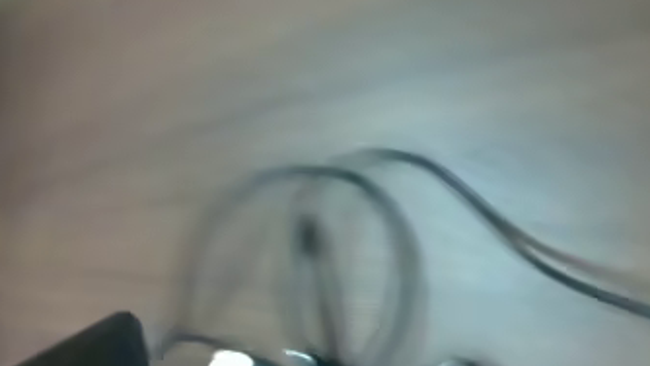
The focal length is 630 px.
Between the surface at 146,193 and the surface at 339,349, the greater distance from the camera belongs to the surface at 146,193.
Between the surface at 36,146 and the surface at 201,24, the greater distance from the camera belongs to the surface at 36,146.
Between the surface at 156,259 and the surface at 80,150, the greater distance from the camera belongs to the surface at 80,150.
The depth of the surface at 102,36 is 588 mm.
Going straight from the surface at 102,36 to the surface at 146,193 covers 187 mm.
